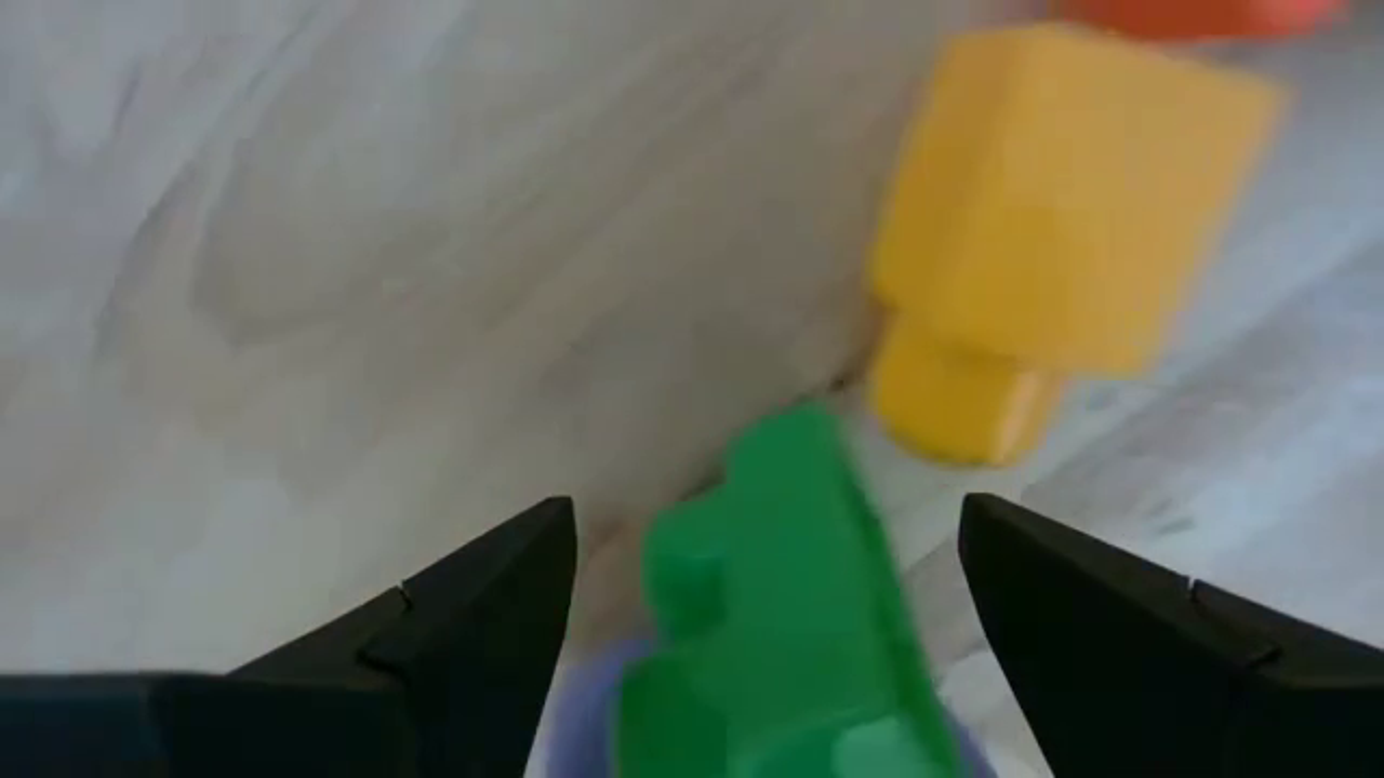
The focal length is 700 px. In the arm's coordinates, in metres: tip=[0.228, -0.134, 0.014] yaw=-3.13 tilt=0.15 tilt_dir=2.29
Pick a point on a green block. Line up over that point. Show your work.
Green block: at (781, 595)
Where the gripper would land: (752, 482)
Offset right in the image ≈ 0.002 m
Offset up in the image ≈ -0.007 m
Image right, in the arm's axes = (cos(yaw), sin(yaw)) = (cos(-3.13), sin(-3.13)) = (-1.000, -0.012)
Image up, in the arm's axes = (-sin(yaw), cos(yaw)) = (0.012, -1.000)
Move = offset right × image right + offset up × image up = 0.002 × (-1.000, -0.012) + (-0.007) × (0.012, -1.000) = (-0.002, 0.007) m
Target = tip + move = (0.228, -0.134) + (-0.002, 0.007) = (0.226, -0.127) m
Length of the move = √((-0.002)² + 0.007²) = 0.007 m
Lined up to begin with (within 0.02 m)? 0.007 < 0.02, so yes
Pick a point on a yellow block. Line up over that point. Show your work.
Yellow block: at (1062, 195)
Where the gripper would land: (752, 482)
Offset right in the image ≈ 0.044 m
Offset up in the image ≈ 0.046 m
Image right, in the arm's axes = (cos(yaw), sin(yaw)) = (cos(-3.13), sin(-3.13)) = (-1.000, -0.012)
Image up, in the arm's axes = (-sin(yaw), cos(yaw)) = (0.012, -1.000)
Move = offset right × image right + offset up × image up = 0.044 × (-1.000, -0.012) + 0.046 × (0.012, -1.000) = (-0.043, -0.047) m
Target = tip + move = (0.228, -0.134) + (-0.043, -0.047) = (0.185, -0.181) m
Length of the move = √((-0.043)² + (-0.047)²) = 0.064 m
Lined up to begin with (within 0.02 m)? 0.064 ≥ 0.02, so no
